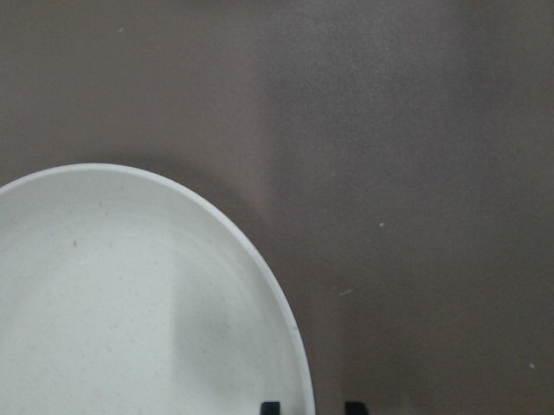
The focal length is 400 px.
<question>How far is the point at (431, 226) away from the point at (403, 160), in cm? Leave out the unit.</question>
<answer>3</answer>
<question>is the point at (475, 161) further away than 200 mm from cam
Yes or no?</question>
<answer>no</answer>
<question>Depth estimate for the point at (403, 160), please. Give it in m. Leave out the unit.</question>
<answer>0.17</answer>
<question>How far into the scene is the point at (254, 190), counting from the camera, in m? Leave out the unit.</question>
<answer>0.18</answer>
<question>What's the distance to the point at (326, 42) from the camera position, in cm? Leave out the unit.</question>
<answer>19</answer>
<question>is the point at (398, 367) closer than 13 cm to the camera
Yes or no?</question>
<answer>no</answer>
